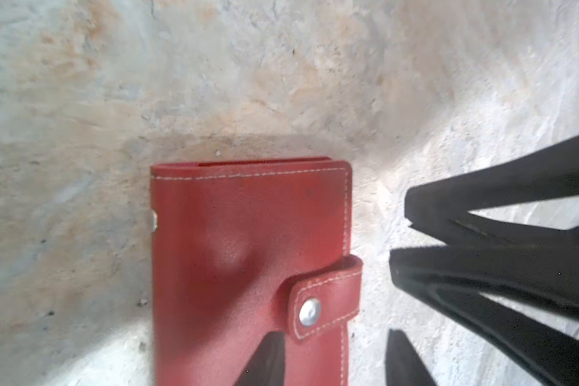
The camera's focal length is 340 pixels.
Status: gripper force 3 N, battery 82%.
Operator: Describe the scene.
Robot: A red, wallet-like case with pale stitching and a snap strap lies closed on a mottled, stone-like surface. Black pronged shapes reach in from the right, and two blurry dark fingertips show at the bottom edge.
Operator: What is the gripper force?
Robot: The gripper force is 3 N.
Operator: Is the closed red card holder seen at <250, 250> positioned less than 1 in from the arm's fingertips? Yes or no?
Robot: no
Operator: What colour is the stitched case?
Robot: Red.
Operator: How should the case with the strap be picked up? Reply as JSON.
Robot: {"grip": "pinch across the two long sides", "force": "gentle but firm", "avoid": "pulling on the strap", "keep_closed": true}
